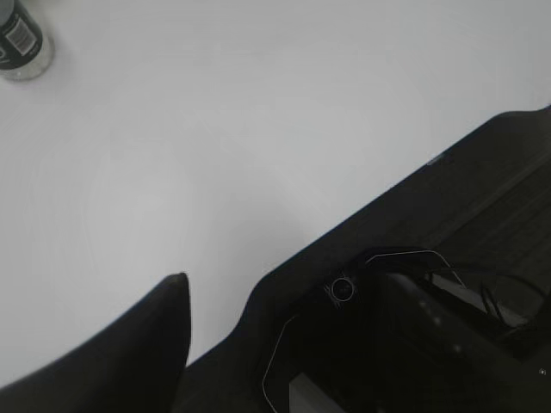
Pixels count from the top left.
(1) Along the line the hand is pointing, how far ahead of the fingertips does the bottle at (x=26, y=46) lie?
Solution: Approx. 28.9 centimetres.
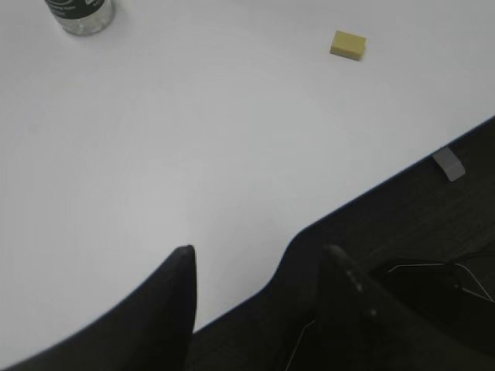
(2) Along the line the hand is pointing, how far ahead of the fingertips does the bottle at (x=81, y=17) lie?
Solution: Approx. 29.8 centimetres.
